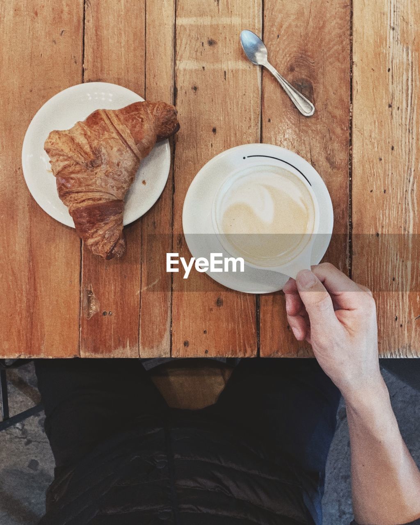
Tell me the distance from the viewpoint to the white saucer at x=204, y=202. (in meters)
About 0.549 m.
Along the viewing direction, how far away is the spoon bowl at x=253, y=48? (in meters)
About 0.578 m.
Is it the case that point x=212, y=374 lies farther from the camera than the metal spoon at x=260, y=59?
Yes.
